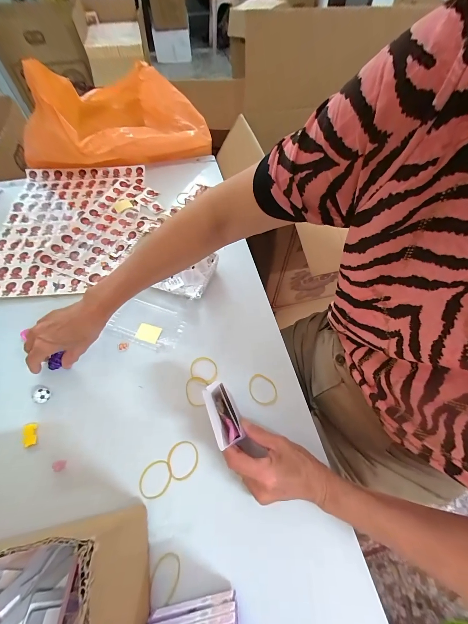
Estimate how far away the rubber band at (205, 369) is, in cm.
41.4
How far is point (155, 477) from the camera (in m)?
0.34
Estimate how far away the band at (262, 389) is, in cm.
40.2
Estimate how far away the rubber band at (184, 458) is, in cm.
35.3
